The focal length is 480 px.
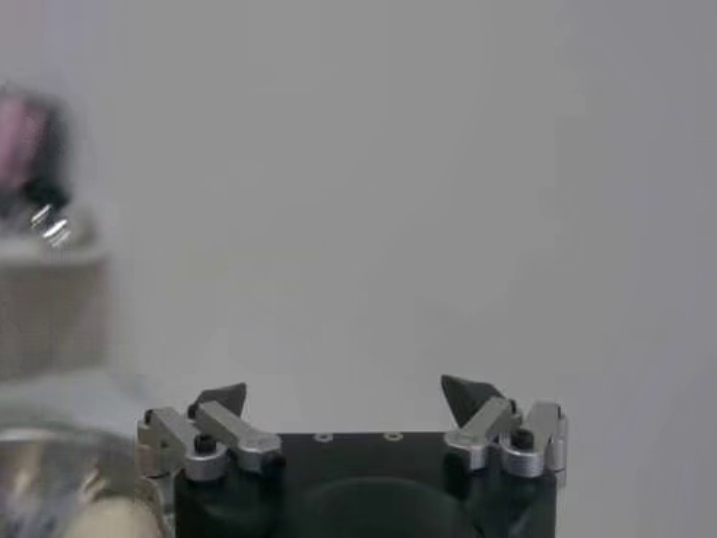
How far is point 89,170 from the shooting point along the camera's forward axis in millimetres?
948

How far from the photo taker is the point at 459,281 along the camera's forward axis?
527 mm

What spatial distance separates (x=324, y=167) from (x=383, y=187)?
0.317 feet

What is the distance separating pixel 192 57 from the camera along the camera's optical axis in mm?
780

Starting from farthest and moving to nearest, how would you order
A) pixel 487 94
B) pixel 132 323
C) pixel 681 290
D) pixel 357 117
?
pixel 132 323
pixel 357 117
pixel 487 94
pixel 681 290

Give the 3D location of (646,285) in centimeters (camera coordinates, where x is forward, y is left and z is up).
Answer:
(43.2, -24.8, -1.5)

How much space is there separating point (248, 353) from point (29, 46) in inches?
36.65

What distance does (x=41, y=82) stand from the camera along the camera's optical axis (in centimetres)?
102.8

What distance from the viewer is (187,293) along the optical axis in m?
0.78

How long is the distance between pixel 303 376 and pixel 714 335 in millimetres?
448

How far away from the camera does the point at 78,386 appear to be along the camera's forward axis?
81.2 cm

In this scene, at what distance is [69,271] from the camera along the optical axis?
993mm

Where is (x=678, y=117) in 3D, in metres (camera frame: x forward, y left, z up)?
(0.426, -0.270, 0.128)

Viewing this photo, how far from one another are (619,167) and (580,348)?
0.550ft

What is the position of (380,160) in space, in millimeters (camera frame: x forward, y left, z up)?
(589, -25, 131)

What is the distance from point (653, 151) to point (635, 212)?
0.05 m

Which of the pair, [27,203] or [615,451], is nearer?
[615,451]

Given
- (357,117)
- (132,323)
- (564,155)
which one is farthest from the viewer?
(132,323)

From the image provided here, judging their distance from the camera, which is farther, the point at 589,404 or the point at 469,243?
the point at 469,243

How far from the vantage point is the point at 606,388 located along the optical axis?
0.45m

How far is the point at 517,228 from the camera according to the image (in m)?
0.49

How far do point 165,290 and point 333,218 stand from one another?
371 mm
